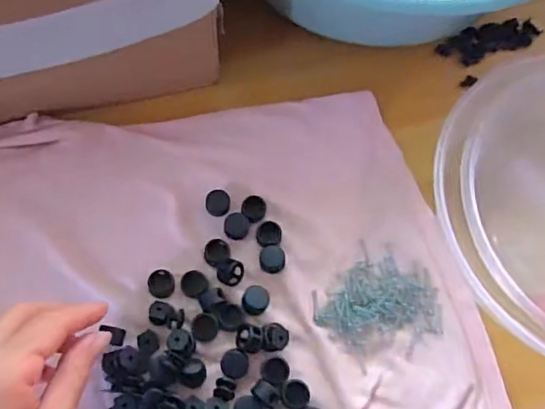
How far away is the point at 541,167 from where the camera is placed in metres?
0.40

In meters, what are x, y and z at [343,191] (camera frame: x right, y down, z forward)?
(0.049, -0.009, 0.374)

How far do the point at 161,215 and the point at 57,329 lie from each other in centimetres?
11.9

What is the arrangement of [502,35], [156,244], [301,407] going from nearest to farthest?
1. [301,407]
2. [156,244]
3. [502,35]

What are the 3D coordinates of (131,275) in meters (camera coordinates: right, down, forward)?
(-0.094, 0.047, 0.335)

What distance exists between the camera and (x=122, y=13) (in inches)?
11.56

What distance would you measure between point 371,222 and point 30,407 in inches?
9.60

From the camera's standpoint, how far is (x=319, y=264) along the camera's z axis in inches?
13.87

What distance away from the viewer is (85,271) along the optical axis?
13.02 inches

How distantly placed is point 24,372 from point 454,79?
0.37 m

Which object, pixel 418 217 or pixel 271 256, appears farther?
pixel 418 217

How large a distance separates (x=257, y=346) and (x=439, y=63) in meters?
0.27

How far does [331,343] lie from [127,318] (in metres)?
0.13

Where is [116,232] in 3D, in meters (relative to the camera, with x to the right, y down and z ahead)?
(-0.107, 0.019, 0.343)

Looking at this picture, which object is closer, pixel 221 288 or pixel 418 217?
pixel 221 288

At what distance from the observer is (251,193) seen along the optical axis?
1.181 feet

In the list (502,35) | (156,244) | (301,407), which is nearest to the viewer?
(301,407)

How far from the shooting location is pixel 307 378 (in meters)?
0.33

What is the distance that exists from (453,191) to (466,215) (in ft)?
0.06

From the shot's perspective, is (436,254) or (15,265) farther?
(436,254)

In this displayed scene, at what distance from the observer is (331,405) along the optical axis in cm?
31.8

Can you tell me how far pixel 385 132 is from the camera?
1.299 feet

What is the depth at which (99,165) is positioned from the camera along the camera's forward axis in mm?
354
